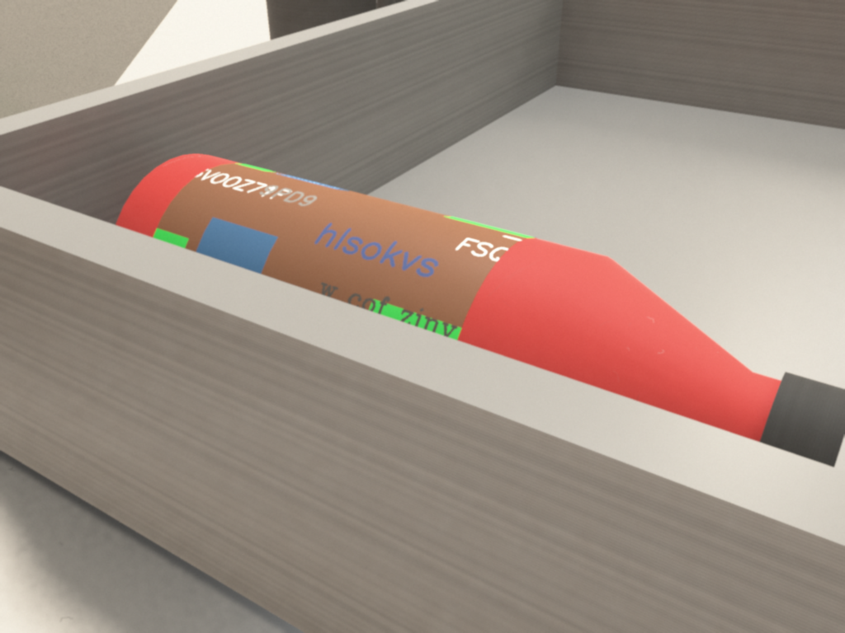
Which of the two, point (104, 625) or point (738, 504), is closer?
point (738, 504)

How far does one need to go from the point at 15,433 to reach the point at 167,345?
86 mm

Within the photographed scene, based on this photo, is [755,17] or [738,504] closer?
[738,504]

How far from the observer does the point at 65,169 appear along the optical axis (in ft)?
0.700

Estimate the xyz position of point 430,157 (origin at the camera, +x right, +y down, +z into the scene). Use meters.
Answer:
(0.004, -0.079, 0.379)

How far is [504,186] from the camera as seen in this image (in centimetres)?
34.8

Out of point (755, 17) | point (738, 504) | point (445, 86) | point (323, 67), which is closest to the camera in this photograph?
point (738, 504)

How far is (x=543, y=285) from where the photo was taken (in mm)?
160

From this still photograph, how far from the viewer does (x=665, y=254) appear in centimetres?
29.1

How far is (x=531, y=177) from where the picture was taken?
0.357 metres

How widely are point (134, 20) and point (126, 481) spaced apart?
13.288 feet

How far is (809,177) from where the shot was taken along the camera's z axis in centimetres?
35.4

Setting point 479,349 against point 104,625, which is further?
point 104,625

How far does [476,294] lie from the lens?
16.3 cm

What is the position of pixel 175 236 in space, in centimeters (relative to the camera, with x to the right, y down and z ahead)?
(-6.4, -2.1, 20.0)

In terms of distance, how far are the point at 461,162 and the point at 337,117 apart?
3.33 inches

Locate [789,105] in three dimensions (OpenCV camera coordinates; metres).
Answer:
(0.200, -0.115, 0.420)

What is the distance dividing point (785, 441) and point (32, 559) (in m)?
0.164

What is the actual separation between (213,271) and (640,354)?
0.274ft

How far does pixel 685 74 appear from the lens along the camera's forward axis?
0.442 m

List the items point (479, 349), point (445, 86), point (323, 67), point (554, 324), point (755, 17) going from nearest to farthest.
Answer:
1. point (479, 349)
2. point (554, 324)
3. point (323, 67)
4. point (445, 86)
5. point (755, 17)

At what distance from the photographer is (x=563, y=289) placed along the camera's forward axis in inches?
6.22

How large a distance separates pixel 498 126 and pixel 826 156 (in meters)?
0.164
